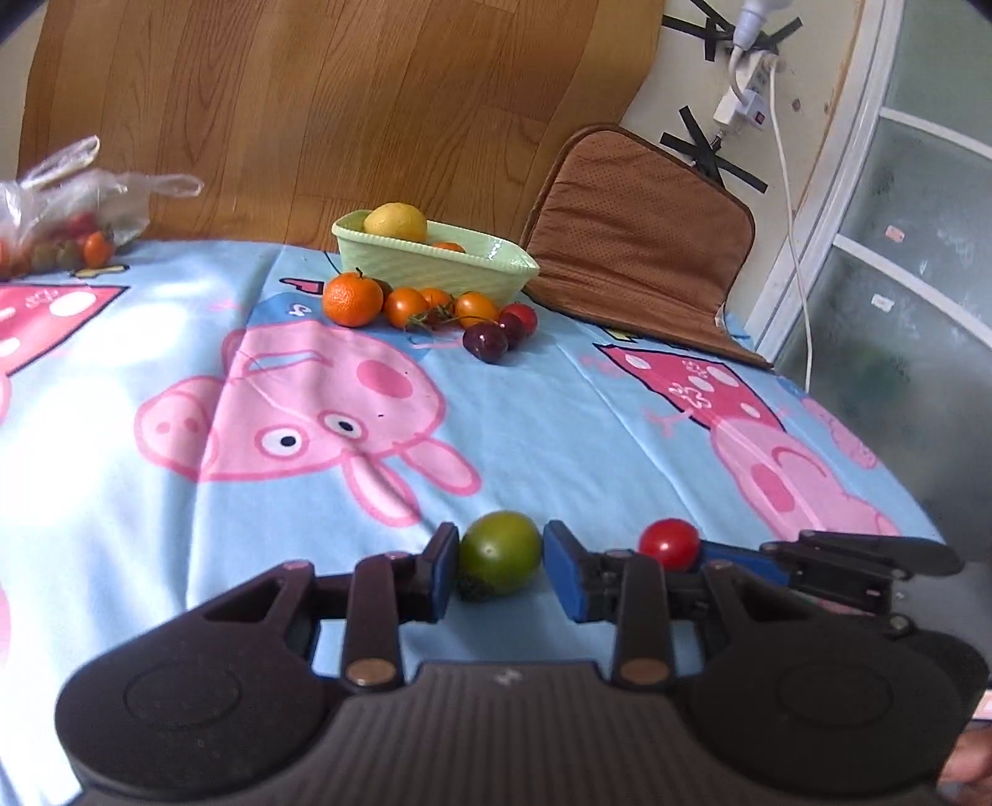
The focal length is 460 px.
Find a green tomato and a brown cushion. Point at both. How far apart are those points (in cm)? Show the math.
Green tomato: pixel (499, 551), depth ≈ 14.1 cm
Brown cushion: pixel (638, 247), depth ≈ 58.7 cm
Difference across the image ≈ 33.9 cm
Depth difference = 58.7 − 14.1 = 44.6 cm
Total distance = √(difference across the image² + depth difference²) = √(33.9² + 44.6²) = 56.0 cm
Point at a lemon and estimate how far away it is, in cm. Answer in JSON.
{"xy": [397, 222], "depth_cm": 39.7}
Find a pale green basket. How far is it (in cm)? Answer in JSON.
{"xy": [433, 264], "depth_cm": 33.1}
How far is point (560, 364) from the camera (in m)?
0.345
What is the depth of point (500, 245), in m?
0.473
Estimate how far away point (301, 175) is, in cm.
42.0
